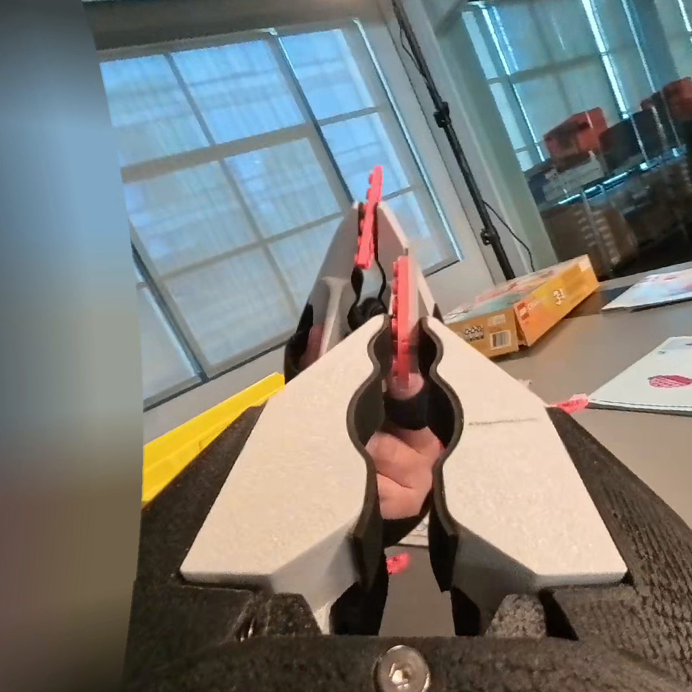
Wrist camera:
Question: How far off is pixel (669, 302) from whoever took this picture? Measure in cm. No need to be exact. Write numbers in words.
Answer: forty-seven centimetres

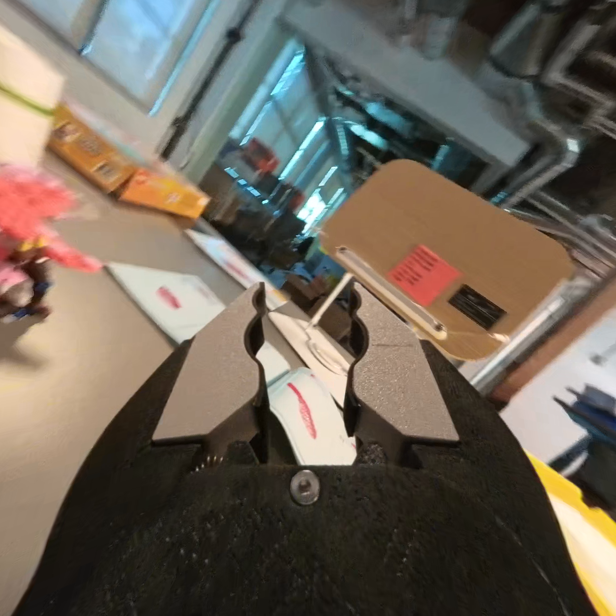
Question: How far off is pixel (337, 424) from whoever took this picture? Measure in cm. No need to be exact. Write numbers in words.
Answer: twenty-nine centimetres

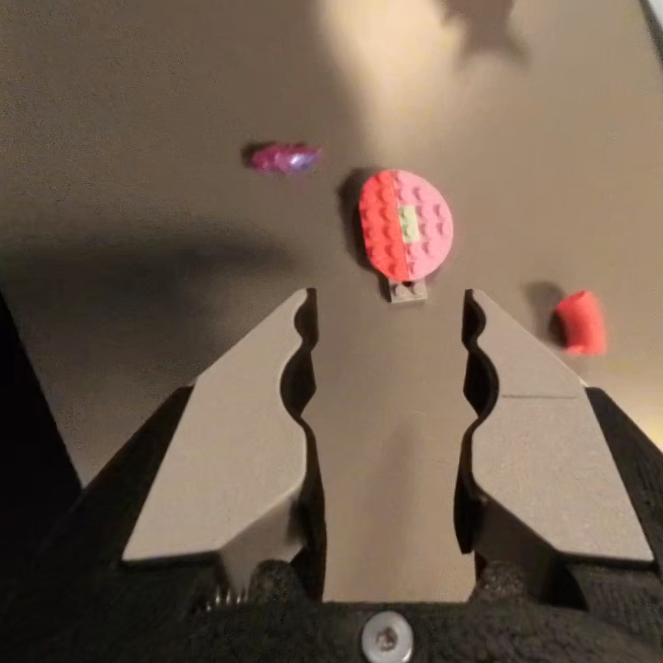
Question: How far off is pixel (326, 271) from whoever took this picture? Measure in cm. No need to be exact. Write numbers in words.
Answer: eighteen centimetres

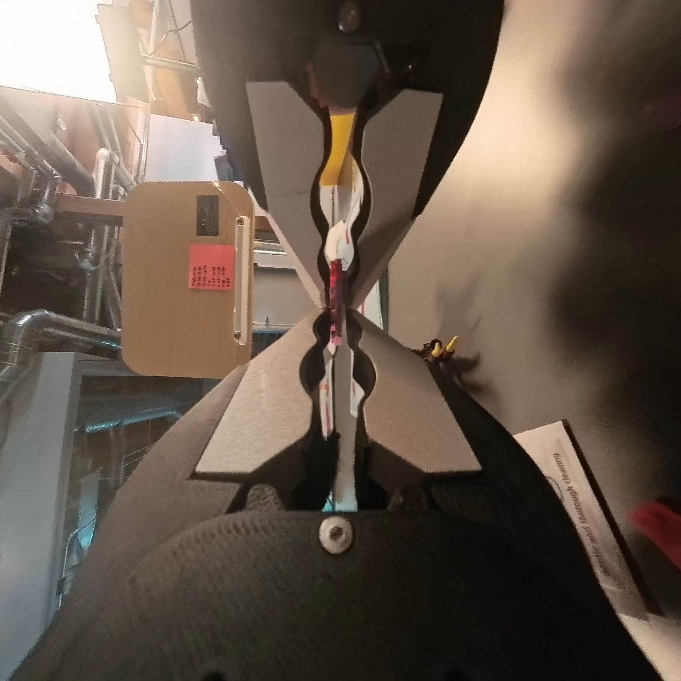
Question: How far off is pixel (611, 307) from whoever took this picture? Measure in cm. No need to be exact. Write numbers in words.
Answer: nine centimetres

